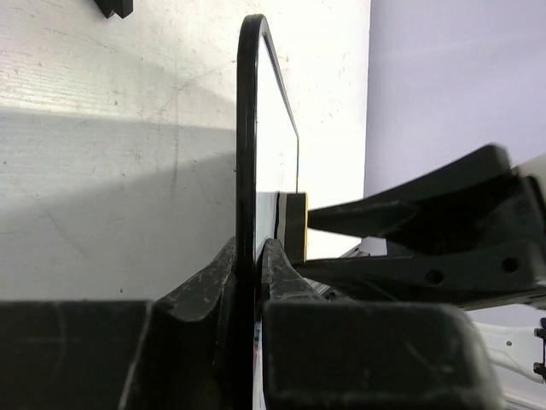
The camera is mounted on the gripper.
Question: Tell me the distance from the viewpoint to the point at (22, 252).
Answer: 21.1cm

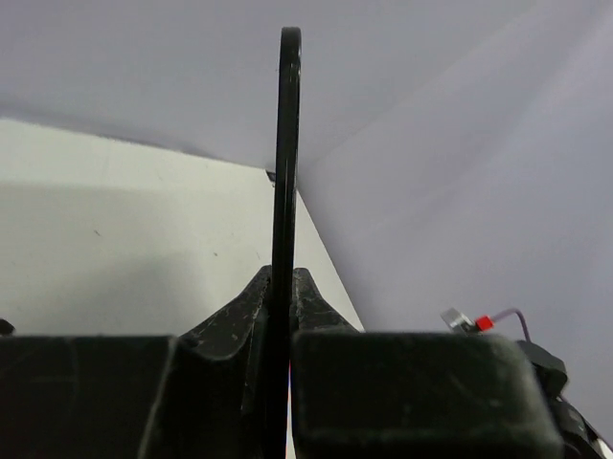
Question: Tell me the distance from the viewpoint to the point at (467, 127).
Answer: 84.7cm

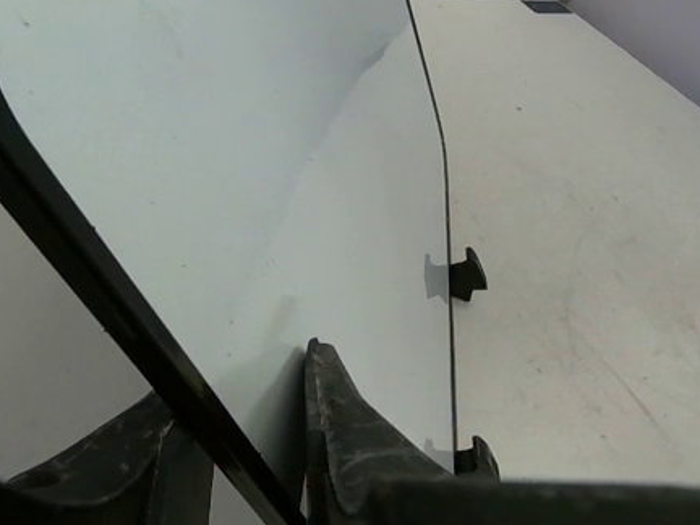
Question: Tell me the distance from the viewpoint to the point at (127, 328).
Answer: 8.4cm

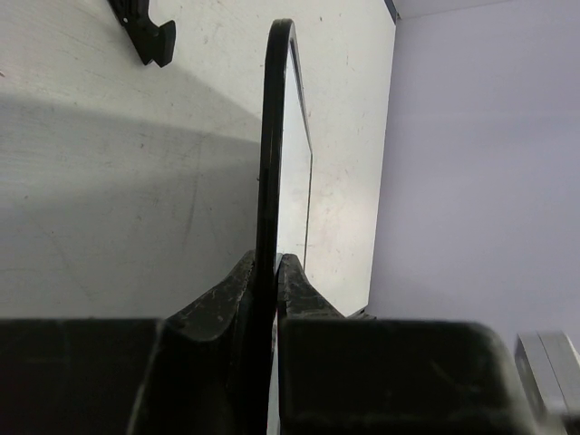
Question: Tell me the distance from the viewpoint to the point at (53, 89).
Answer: 21.4cm

